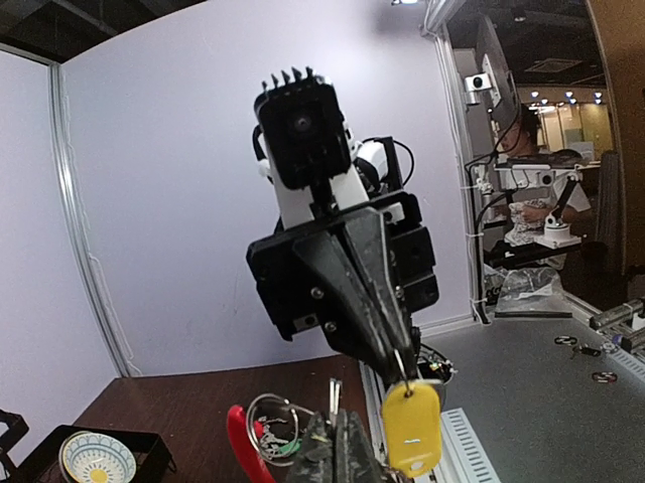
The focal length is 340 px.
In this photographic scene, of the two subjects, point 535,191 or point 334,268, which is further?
point 535,191

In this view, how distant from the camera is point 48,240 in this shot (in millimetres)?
662

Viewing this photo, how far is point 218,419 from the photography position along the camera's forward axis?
1.945ft

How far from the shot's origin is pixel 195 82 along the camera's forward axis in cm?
69.5

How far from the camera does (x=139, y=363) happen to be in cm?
86.1

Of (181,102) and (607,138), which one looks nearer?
(181,102)

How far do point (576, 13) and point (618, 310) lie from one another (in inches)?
153.53

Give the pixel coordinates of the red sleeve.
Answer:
[239,433]

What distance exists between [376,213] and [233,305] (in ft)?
2.355

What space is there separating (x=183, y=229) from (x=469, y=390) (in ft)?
2.358

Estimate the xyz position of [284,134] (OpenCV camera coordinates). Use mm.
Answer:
(-20, -50, 138)

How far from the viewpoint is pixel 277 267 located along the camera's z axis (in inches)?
6.77

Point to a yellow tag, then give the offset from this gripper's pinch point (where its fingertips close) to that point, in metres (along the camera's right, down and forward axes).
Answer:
(411,432), offset (0.027, 0.011, 0.012)

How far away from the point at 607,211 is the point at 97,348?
11.378 ft

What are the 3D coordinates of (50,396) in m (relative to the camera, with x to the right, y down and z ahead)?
(-0.655, 0.339, 0.550)

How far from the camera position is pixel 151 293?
0.811m

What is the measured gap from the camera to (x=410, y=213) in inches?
7.38

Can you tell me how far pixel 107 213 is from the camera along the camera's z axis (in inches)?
30.13
